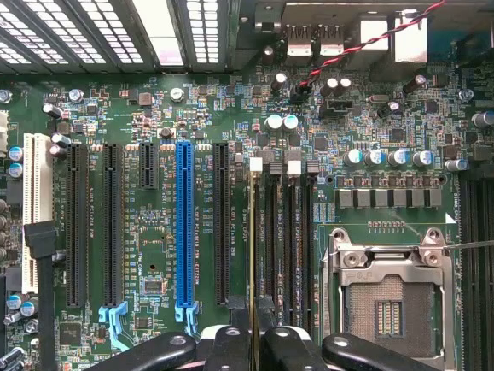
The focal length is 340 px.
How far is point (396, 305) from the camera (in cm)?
19.1
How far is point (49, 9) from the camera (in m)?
0.131
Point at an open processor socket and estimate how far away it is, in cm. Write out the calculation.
Position in the image: (391, 304)
Edges: (338, 300), (452, 300)
Size in pixels = 452 − 338 = 114 px
Actual size ≈ 6.7 cm
Distance from the camera = focal length × actual size ÷ size in pixels = 340 × 6.7 ÷ 114 = 20.0 cm
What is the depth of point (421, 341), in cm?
19.1
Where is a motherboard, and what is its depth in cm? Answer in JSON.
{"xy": [153, 262], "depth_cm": 19.3}
